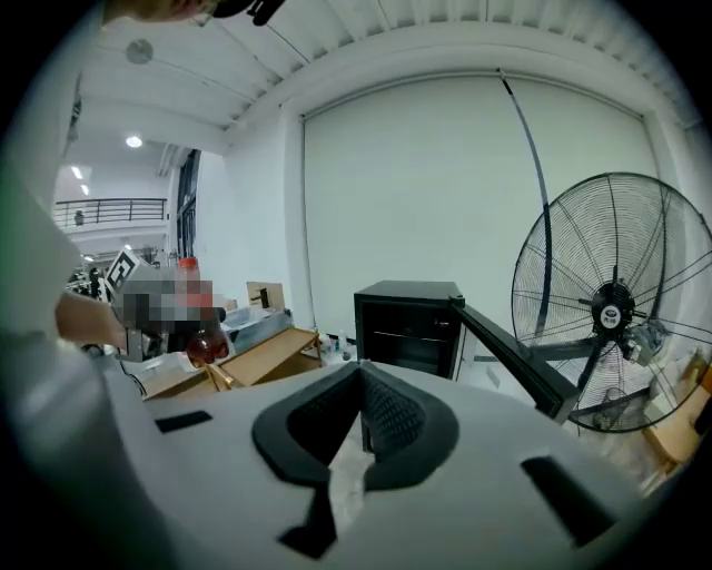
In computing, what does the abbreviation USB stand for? Universal Serial Bus
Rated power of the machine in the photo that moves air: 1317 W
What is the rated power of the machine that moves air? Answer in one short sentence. Its rated power is 1317 W.
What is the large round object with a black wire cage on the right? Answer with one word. Fan
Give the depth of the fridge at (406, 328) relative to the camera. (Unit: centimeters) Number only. 64.7
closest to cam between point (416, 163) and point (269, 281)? point (416, 163)
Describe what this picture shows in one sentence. A fisheye view from a gripper-mounted camera shows an indoor space with a small black fridge standing open, a large round fan, a wide pale shutter-like panel, and an arm at the left near a bottle of dark reddish liquid.
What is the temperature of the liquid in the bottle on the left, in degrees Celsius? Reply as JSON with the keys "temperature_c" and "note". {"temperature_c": null, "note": "The temperature of the liquid can't be told from a photo."}
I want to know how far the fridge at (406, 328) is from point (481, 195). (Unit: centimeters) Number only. 93.2
